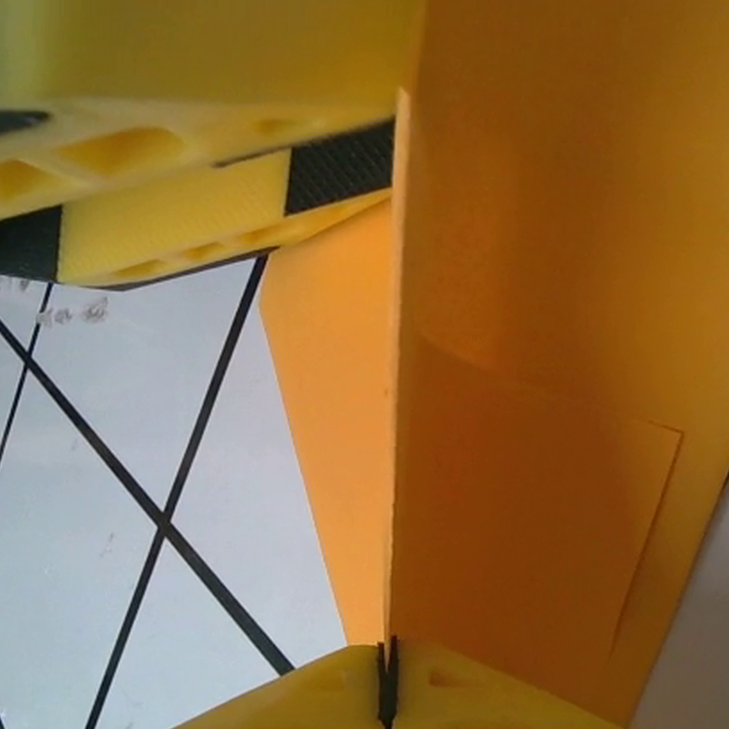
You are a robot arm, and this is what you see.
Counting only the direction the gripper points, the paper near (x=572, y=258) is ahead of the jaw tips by 2.9 centimetres.
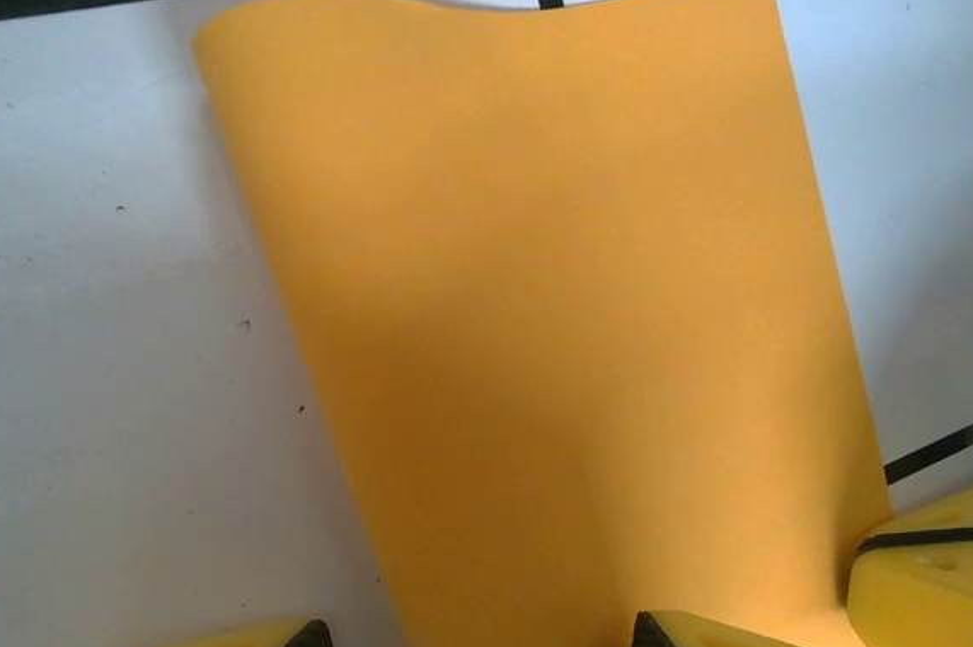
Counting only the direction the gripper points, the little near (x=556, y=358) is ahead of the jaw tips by 2.1 centimetres.
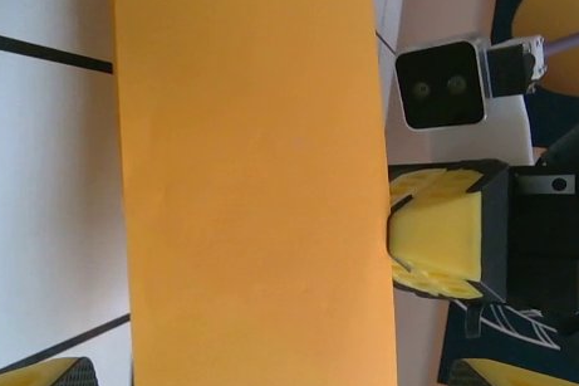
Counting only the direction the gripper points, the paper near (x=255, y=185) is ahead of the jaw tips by 7.4 centimetres.
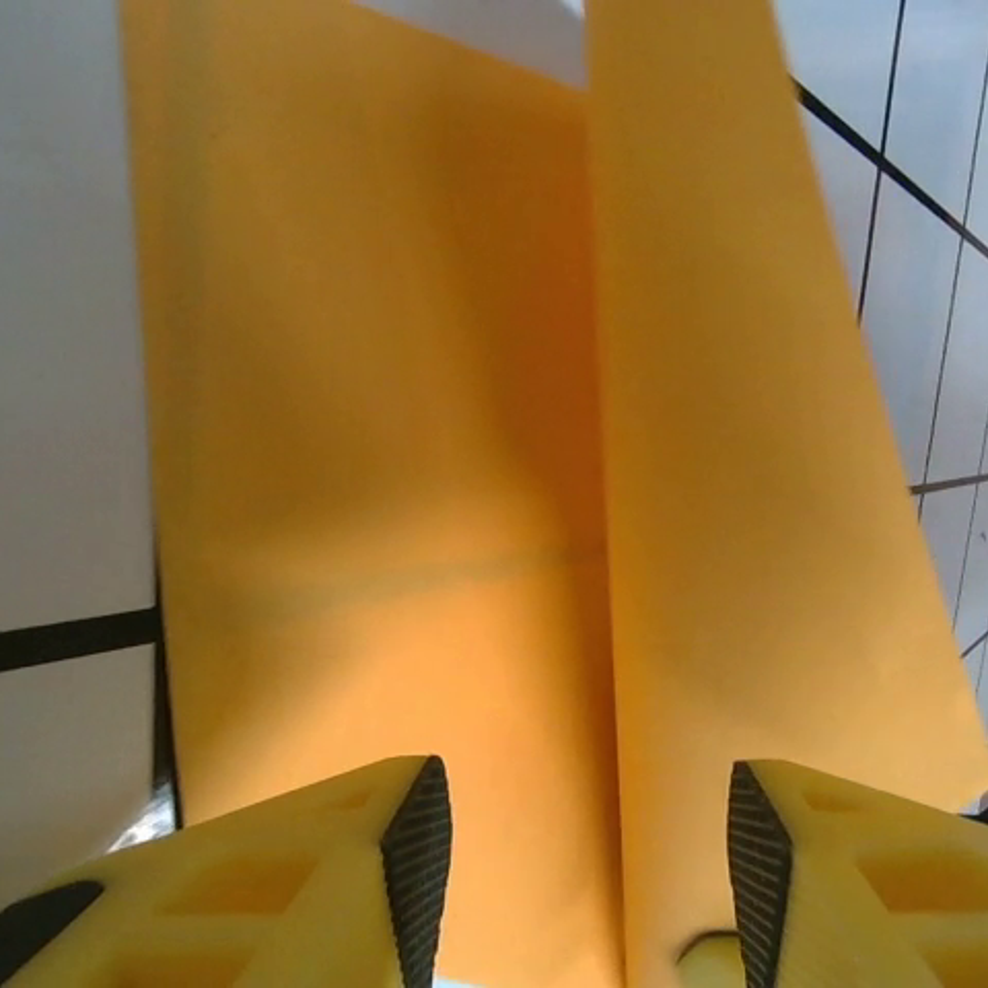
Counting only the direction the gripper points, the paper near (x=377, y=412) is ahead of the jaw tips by 3.2 centimetres.
